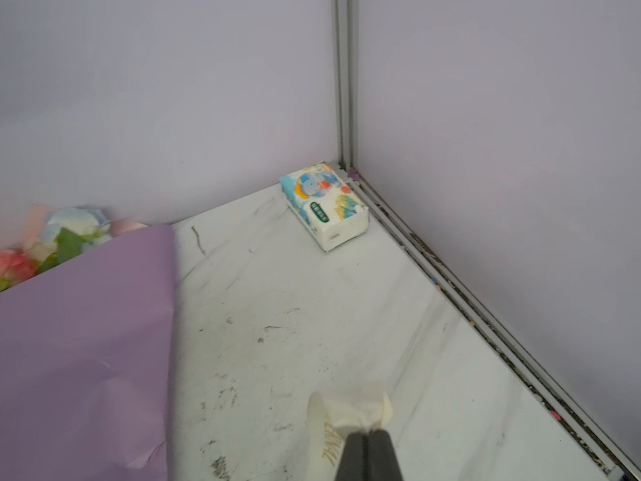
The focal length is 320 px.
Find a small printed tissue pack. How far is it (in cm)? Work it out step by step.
Position in the image: (324, 206)
Endpoints: (300, 169), (351, 239)
Apparent span = √((351 - 300)² + (239 - 169)²) = 87 px
True span ≈ 14.2 cm
Distance = focal length · true span / apparent span = 320 · 14.2 / 87 = 52.2 cm
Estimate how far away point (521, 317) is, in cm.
47.0
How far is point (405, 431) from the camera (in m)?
0.376
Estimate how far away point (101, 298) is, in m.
0.410
